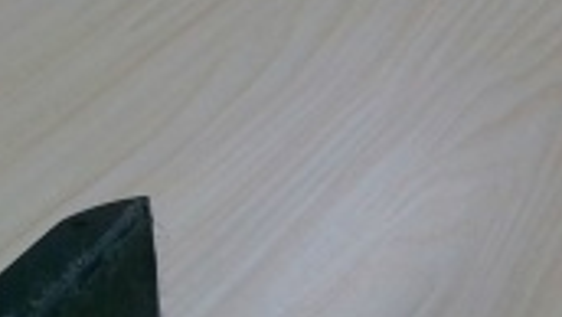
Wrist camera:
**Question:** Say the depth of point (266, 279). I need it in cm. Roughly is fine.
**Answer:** 27 cm

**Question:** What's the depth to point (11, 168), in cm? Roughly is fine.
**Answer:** 31 cm

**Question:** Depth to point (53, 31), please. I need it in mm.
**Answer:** 360 mm

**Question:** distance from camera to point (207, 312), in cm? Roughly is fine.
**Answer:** 26 cm

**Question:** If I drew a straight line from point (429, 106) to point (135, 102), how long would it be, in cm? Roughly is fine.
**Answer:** 13 cm

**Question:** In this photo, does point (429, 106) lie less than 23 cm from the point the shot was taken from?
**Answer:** No

